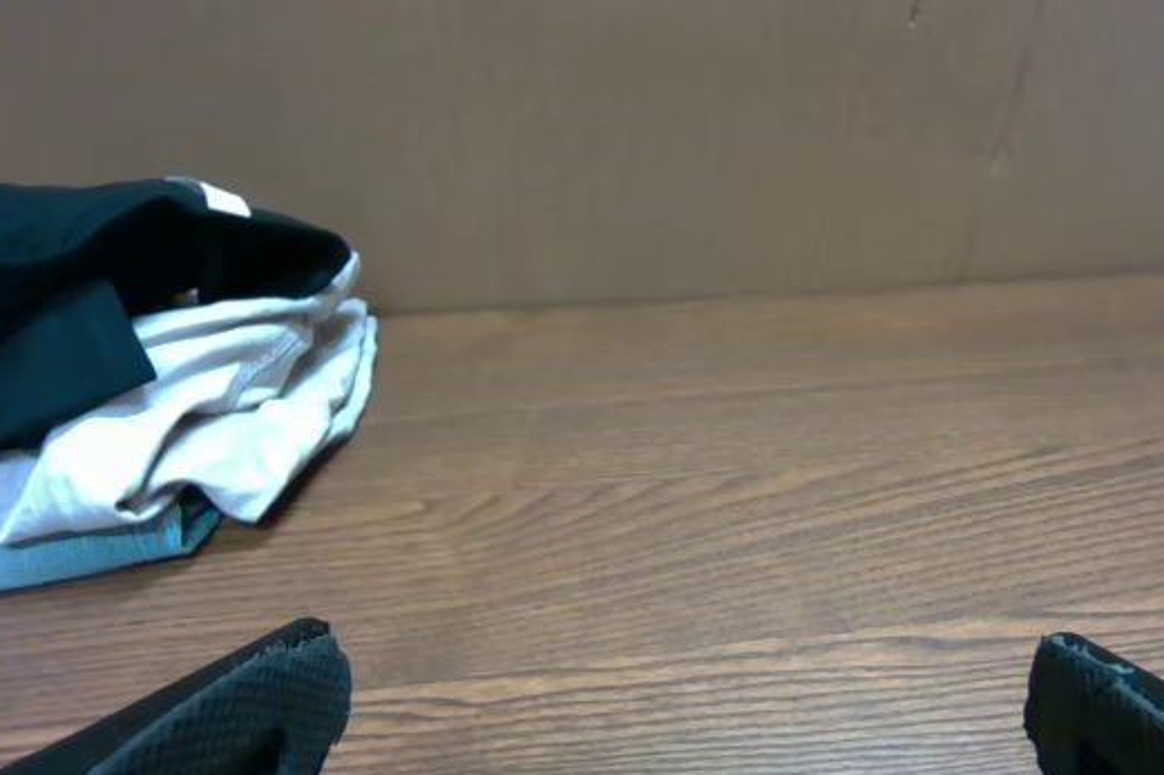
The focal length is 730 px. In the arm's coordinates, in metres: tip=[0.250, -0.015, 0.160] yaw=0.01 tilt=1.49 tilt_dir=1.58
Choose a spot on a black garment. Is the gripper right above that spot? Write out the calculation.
Black garment: at (88, 253)
Spot straight below the gripper: below the image
Gap right in the image ~ -0.269 m
Gap up in the image ~ 0.249 m
Image right, in the arm's axes = (cos(yaw), sin(yaw)) = (cos(0.01), sin(0.01)) = (1.000, 0.010)
Image up, in the arm's axes = (-sin(yaw), cos(yaw)) = (-0.010, 1.000)
Move = gap right * image right + gap up * image up = -0.269 * (1.000, 0.010) + 0.249 * (-0.010, 1.000) = (-0.271, 0.246) m
Goal = tip + move = (0.250, -0.015) + (-0.271, 0.246) = (-0.021, 0.231) m
Distance to move = sqrt((-0.271)**2 + 0.246**2) = 0.366 m
Lined up (within 0.02 m)? 0.366 >= 0.02, so no
